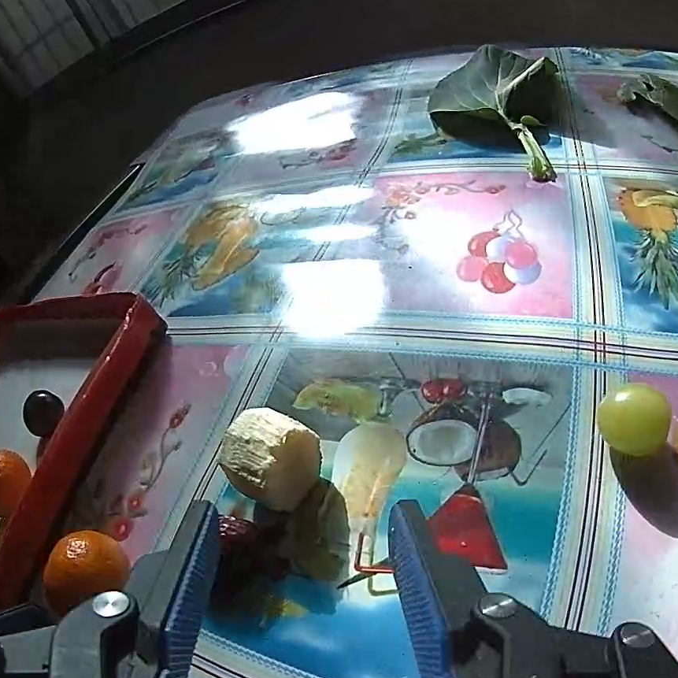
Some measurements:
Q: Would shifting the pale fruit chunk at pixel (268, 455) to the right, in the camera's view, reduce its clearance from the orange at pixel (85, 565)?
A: no
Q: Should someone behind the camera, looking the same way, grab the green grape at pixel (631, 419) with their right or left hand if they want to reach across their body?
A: left
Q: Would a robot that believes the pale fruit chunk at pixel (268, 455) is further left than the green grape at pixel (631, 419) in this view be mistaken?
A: no
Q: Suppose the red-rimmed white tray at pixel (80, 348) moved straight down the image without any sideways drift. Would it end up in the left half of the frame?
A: yes
